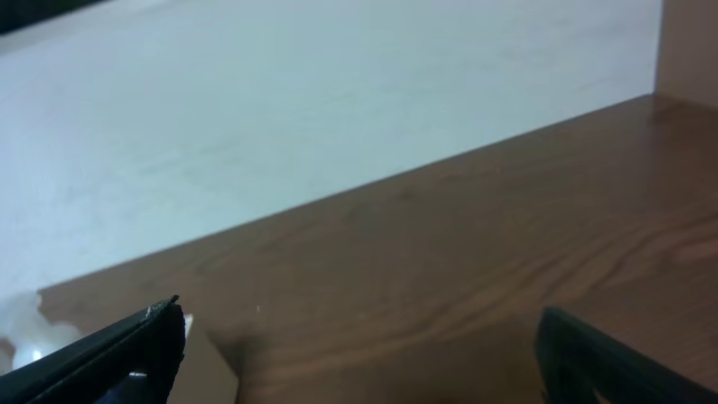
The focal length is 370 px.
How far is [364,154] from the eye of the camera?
0.594 metres

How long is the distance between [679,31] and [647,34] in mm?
37

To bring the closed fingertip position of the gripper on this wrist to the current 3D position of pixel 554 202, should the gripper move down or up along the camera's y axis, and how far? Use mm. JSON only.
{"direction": "up", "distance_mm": 32}

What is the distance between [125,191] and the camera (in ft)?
1.899

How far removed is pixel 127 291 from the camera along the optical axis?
551 mm

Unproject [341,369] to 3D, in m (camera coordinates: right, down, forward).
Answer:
(-0.013, 0.152, 0.326)

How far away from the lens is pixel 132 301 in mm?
522

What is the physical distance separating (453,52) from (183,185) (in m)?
0.467

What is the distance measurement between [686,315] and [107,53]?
0.689 metres

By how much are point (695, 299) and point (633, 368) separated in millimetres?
319

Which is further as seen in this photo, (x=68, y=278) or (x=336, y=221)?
(x=68, y=278)

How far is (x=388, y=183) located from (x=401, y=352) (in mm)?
331

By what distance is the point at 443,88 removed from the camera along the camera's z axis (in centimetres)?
55.6

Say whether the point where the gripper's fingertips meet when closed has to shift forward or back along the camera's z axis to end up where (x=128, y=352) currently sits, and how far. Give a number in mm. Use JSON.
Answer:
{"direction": "back", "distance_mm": 20}

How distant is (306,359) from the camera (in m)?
0.347

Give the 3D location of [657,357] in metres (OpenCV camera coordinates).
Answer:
(0.216, 0.112, 0.258)

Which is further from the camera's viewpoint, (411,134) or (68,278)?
(68,278)

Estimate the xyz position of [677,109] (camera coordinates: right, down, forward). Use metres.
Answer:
(0.488, -0.138, 0.548)

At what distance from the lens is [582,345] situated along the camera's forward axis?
0.245ft

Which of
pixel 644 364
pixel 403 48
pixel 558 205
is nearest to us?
pixel 644 364

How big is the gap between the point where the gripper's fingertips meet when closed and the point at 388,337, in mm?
266

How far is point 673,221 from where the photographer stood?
0.362 meters

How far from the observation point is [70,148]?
53.9 cm

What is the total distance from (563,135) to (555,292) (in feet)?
1.138

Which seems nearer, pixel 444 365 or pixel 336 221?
pixel 444 365

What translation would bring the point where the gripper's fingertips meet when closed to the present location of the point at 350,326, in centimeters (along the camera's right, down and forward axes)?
(-0.5, 9.2, 27.2)

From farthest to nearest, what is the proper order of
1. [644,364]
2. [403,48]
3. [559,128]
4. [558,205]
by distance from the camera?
[559,128] → [403,48] → [558,205] → [644,364]
